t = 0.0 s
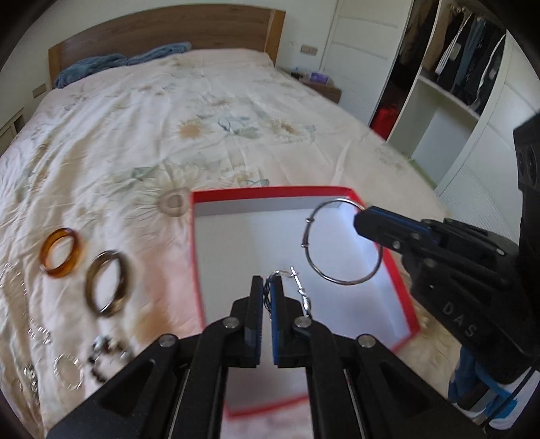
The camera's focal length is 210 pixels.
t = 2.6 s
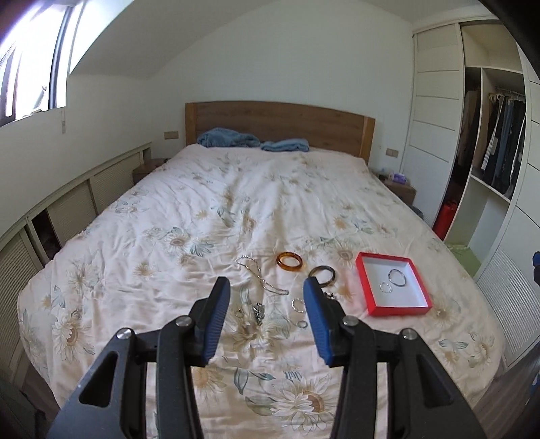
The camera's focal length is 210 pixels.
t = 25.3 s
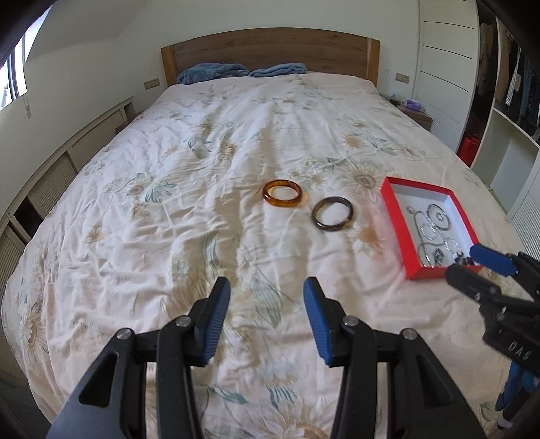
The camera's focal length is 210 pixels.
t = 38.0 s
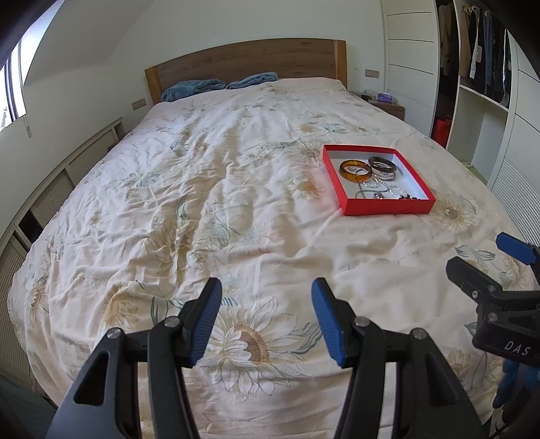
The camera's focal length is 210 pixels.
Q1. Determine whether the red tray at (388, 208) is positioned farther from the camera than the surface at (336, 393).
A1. yep

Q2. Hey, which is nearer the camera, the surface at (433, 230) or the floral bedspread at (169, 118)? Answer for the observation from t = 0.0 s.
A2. the surface at (433, 230)

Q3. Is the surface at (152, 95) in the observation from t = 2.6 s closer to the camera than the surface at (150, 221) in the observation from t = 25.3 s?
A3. nope

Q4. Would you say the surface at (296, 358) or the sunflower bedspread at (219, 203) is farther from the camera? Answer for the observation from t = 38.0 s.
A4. the sunflower bedspread at (219, 203)

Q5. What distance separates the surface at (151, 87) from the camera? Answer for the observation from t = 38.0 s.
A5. around 139.8 cm

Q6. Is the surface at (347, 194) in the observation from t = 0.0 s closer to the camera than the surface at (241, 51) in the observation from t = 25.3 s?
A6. yep

